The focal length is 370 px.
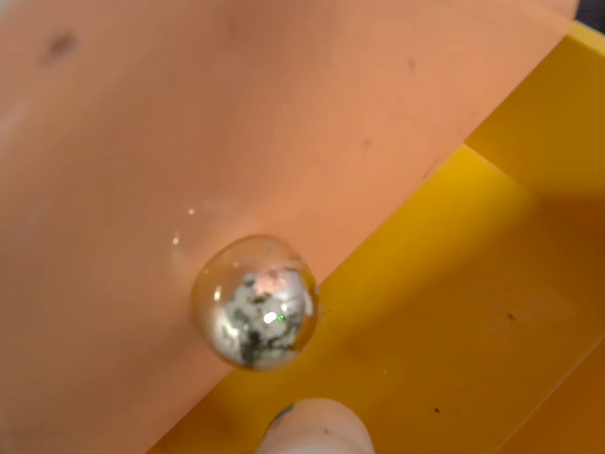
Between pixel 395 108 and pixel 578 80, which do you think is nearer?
pixel 395 108

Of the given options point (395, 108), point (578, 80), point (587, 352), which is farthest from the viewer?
point (587, 352)

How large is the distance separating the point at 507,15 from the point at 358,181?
0.138 feet

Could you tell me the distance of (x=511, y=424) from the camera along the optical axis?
14.1cm

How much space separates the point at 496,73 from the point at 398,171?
0.102 ft

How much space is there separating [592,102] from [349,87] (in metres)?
0.10

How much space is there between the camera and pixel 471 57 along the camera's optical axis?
77mm

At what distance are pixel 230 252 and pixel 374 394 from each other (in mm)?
124

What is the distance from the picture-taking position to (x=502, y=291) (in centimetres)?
15.8

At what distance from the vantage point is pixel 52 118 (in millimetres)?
42

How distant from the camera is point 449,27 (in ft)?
0.23

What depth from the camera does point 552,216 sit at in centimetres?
16.2

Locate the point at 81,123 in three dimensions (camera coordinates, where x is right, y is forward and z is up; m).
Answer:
(-0.025, 0.044, 0.011)

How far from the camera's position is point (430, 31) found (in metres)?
0.07

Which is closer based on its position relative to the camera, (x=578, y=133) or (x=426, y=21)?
(x=426, y=21)

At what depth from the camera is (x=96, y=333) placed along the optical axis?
6.0 cm

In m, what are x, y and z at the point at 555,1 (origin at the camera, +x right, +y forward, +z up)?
(0.056, 0.087, 0.046)

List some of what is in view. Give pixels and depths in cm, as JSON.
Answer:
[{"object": "held cream-white can", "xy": [308, 442], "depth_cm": 7.2}]
